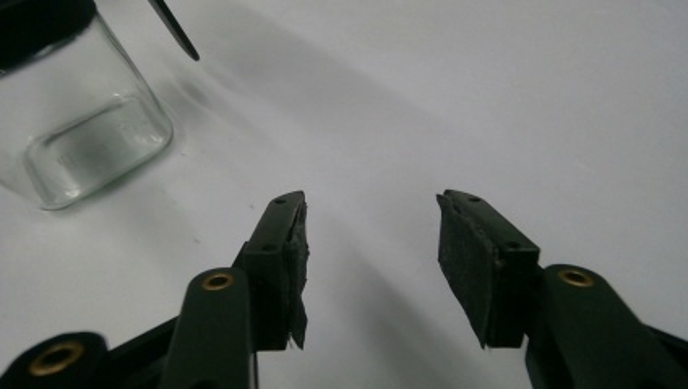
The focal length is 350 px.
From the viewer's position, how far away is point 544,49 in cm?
20.7

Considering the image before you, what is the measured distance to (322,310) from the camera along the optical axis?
129 mm

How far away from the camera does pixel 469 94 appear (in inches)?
7.43

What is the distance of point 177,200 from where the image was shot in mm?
162

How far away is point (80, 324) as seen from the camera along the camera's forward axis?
13.3 cm

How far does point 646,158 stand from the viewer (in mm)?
158

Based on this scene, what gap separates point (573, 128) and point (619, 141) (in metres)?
0.020

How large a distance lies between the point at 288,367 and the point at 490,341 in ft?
0.238

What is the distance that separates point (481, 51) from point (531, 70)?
3.1cm

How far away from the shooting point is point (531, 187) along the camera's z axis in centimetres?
15.4

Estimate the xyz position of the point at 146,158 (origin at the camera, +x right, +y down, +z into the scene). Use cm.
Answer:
(-10.0, -1.8, 17.8)

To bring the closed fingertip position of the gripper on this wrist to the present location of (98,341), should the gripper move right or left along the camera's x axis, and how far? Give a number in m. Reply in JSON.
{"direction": "left", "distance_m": 0.049}

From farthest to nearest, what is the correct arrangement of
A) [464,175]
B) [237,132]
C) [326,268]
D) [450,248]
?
[237,132]
[464,175]
[326,268]
[450,248]

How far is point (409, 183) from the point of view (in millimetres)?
159

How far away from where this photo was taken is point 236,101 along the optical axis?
0.652ft

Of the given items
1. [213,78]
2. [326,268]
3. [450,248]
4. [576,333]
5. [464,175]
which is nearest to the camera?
[576,333]

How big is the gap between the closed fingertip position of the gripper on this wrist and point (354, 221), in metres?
0.038

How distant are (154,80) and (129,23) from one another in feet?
0.263

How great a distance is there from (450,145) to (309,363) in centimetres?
11.5

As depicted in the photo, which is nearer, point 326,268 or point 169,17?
point 326,268

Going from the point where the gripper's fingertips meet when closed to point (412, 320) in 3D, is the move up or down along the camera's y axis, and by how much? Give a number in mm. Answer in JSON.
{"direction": "down", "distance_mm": 38}

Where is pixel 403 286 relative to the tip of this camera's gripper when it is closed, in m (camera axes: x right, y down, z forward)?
(0.014, 0.028, 0.020)

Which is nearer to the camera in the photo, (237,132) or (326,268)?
(326,268)

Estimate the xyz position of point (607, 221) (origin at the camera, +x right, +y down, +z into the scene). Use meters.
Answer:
(0.107, 0.011, 0.142)

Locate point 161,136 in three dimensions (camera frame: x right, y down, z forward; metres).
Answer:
(-0.096, -0.030, 0.186)

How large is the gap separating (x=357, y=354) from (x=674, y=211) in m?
0.140
